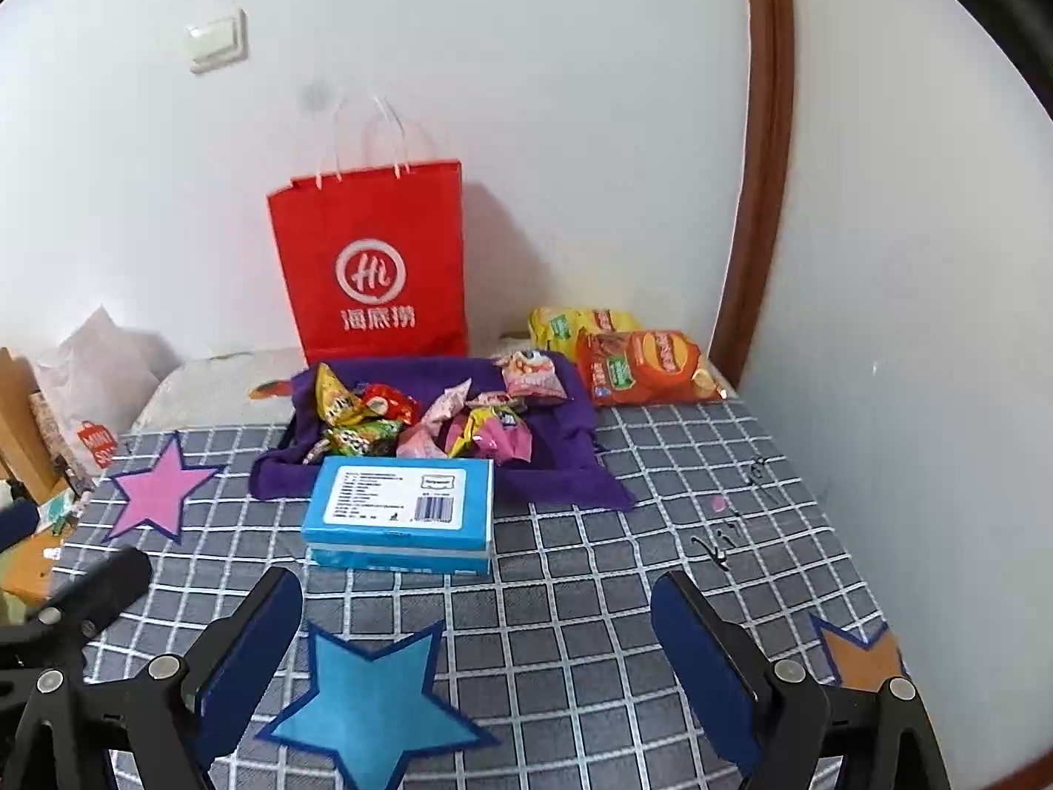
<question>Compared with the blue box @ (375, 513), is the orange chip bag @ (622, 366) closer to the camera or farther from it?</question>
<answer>farther</answer>
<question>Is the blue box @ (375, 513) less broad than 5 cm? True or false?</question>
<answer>false</answer>
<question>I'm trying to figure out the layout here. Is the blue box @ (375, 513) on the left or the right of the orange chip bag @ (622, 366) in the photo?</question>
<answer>left</answer>
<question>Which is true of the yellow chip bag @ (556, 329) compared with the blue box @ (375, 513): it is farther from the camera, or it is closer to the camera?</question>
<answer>farther</answer>
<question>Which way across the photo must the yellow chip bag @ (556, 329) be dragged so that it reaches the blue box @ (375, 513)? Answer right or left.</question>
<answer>left</answer>
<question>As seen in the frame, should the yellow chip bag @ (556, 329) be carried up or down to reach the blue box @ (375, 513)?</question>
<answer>down</answer>
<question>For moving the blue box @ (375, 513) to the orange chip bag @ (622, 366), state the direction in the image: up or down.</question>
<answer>up</answer>
